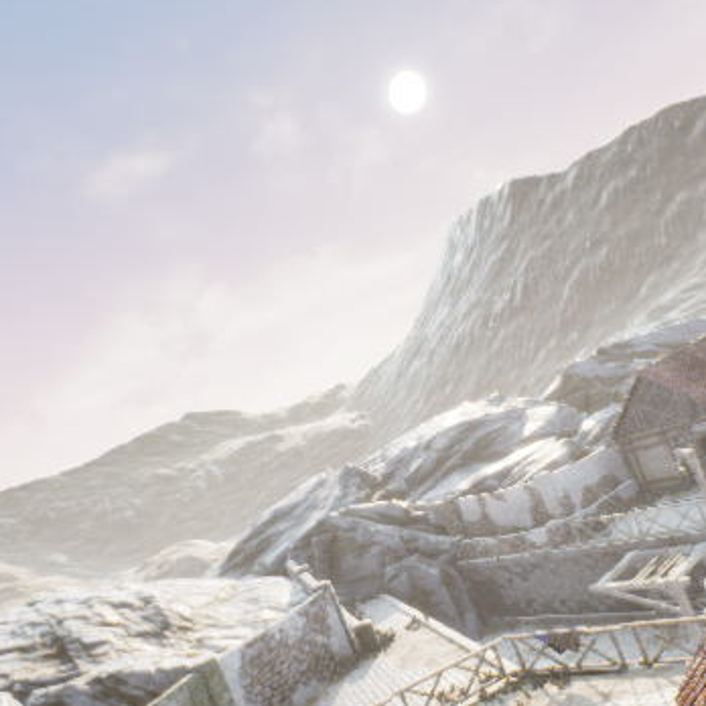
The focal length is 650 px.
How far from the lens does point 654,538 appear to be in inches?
944

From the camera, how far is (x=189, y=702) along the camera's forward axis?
18.9 metres

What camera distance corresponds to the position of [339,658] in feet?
76.8

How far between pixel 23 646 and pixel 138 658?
259 inches

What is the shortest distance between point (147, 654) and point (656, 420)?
23.9 metres

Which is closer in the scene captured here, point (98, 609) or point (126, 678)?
point (126, 678)

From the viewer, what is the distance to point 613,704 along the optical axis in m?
13.8

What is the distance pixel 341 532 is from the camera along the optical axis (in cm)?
3454

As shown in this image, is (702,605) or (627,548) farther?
(627,548)

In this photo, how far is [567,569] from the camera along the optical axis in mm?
27375

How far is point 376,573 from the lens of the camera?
107ft

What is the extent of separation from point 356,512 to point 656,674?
22.6m

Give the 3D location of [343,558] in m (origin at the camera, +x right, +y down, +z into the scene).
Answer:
(-0.47, 11.45, 33.96)

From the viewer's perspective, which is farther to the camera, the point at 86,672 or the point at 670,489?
the point at 670,489

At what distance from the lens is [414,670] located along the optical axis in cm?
2045

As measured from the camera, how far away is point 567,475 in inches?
1163

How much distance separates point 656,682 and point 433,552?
19.2m

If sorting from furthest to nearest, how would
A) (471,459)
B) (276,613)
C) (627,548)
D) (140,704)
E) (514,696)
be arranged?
(471,459), (276,613), (627,548), (140,704), (514,696)

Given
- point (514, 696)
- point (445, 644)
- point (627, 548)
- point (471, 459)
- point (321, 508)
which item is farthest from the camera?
point (471, 459)

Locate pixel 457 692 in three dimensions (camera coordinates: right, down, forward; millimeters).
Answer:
(3046, 9984, 17531)

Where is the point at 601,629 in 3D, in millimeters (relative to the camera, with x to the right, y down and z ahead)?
(6270, 7070, 15309)

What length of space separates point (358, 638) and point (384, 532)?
10.1 m

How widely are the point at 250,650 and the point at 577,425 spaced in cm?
3002
